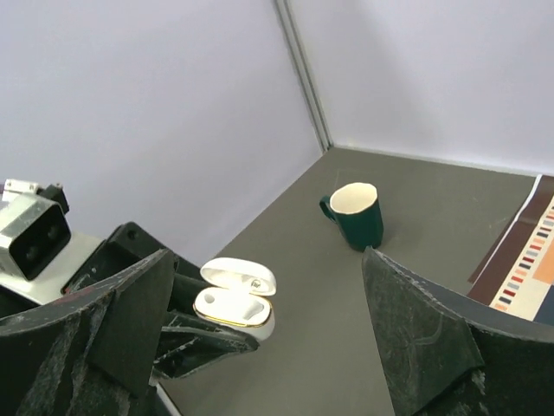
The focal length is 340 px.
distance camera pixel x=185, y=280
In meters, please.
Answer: 0.239 m
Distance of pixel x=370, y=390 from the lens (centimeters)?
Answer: 45.4 cm
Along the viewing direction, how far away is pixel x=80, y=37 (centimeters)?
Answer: 55.9 cm
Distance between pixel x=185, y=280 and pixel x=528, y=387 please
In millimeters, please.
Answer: 212 mm
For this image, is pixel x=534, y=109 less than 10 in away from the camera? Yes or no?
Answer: No
